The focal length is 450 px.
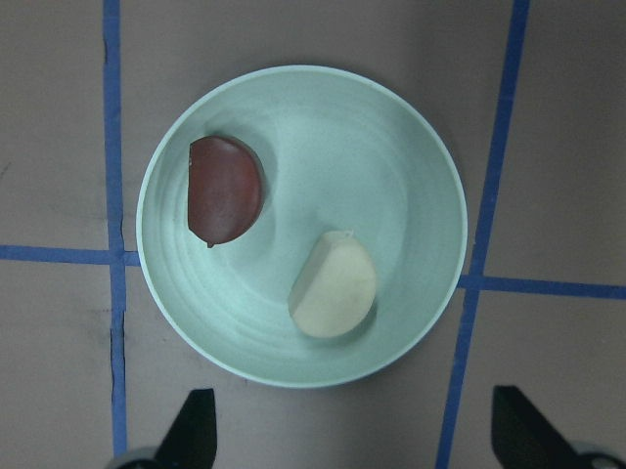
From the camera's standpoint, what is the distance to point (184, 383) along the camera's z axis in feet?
1.07

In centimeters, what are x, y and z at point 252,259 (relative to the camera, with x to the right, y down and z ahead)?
(-4.3, 1.7, 30.1)

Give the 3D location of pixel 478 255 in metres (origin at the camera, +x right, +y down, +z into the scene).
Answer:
(0.110, 0.015, 0.308)

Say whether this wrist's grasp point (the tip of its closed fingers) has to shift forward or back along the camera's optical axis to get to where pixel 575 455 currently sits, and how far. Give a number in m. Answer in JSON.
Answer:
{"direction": "back", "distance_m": 0.049}

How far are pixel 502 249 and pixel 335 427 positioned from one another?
177 mm

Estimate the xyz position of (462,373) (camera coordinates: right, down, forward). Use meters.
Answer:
(0.105, 0.102, 0.329)

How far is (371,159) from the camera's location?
0.941 ft

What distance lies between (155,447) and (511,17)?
15.06 inches

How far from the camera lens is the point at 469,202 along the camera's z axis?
0.981 ft

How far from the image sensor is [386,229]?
0.30 metres

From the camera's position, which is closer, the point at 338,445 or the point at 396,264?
the point at 396,264

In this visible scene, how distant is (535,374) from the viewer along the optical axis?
331mm

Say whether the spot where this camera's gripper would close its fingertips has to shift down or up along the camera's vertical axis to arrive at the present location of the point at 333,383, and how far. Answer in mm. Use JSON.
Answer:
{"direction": "down", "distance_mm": 40}

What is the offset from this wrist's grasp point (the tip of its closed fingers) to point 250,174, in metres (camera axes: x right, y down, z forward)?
(-0.049, -0.092, 0.092)

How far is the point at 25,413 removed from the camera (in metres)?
0.33

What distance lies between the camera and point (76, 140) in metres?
0.28

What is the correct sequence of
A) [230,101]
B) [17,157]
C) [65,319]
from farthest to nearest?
1. [65,319]
2. [17,157]
3. [230,101]

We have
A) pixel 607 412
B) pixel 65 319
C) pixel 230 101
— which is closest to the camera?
pixel 230 101

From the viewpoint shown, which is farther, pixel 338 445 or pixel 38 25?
pixel 338 445

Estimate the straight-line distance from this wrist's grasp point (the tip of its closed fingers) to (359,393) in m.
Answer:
0.18

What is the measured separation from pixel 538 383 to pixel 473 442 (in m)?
0.07

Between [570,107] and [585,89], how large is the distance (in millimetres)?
14

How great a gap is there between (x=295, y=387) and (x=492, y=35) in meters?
0.25

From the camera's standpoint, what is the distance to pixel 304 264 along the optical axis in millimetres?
303

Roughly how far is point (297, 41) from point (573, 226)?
218mm

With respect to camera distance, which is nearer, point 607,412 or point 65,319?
point 65,319

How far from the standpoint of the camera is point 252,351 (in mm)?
307
